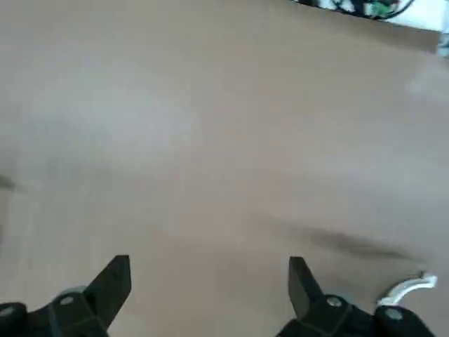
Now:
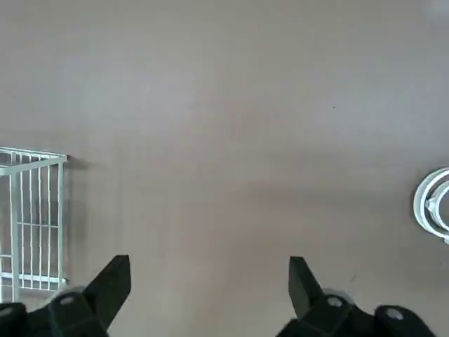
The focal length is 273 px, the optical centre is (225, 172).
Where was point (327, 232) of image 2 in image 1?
[266, 308]
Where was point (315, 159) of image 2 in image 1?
[264, 223]
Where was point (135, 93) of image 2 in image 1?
[83, 118]
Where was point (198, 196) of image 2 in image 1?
[130, 240]
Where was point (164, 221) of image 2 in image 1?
[89, 260]
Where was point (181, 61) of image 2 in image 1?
[135, 93]
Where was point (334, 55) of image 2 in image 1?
[300, 114]
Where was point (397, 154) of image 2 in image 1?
[358, 234]
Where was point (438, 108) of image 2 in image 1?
[410, 191]
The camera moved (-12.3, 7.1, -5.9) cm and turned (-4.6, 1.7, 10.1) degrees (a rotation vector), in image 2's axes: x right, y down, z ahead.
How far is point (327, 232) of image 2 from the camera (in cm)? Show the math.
Match in image 1: (266, 308)
Lens distortion: small
With the camera's turn undone = (266, 308) rotated by (4.6, -1.7, -10.1) degrees = (277, 273)
Parallax in x = 277 − 327 = -50 px
Pixels from centre = 277 − 225 = 52 px
Depth = (focal length × move right − pixels from centre × move ahead) / parallax = (273 × (-12.3) − 52 × (-5.9)) / (-50) = (-3357.9 − (-306.8)) / (-50) = -3051.1 / (-50) = 61.0 cm
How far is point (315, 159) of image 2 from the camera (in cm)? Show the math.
Match in image 1: (264, 223)
Lens distortion: small
With the camera's turn undone = (264, 223) rotated by (4.6, -1.7, -10.1) degrees = (262, 194)
Parallax in x = 262 − 315 = -53 px
Pixels from centre = 262 − 225 = 37 px
Depth = (focal length × move right − pixels from centre × move ahead) / parallax = (273 × (-12.3) − 37 × (-5.9)) / (-53) = (-3357.9 − (-218.3)) / (-53) = -3139.6 / (-53) = 59.2 cm
